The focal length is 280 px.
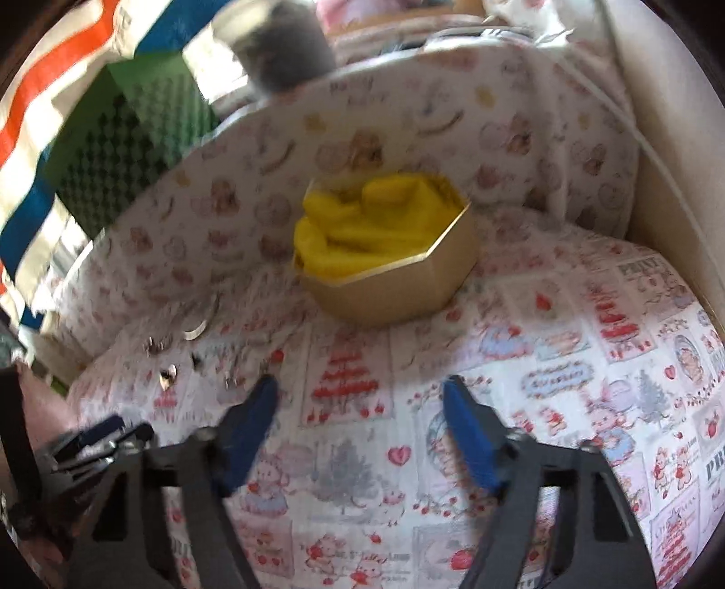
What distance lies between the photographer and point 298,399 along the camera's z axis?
6.00 inches

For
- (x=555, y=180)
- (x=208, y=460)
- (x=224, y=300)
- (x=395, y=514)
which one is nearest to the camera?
(x=208, y=460)

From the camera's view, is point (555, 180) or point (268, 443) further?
point (555, 180)

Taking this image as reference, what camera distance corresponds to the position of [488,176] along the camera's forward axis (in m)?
0.202

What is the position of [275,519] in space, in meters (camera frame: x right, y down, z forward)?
(-0.043, 0.107, 0.104)

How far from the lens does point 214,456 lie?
2.52 inches

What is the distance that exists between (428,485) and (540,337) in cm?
9.4

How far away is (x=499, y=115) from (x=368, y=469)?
0.249 metres

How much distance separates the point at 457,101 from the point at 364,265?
142mm

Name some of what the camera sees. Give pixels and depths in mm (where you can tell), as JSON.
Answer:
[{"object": "box", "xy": [399, 281], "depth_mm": 139}, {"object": "grey container", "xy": [281, 49]}]

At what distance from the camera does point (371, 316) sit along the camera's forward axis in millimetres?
158

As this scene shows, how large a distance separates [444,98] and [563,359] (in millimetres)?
186

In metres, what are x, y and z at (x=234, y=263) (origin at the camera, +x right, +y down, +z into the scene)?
(-0.136, -0.046, 0.276)

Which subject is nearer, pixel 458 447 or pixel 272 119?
pixel 458 447

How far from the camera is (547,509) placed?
0.070 metres

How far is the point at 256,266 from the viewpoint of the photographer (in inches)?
10.84

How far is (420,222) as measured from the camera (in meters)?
0.189

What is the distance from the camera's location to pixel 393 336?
15.8 cm
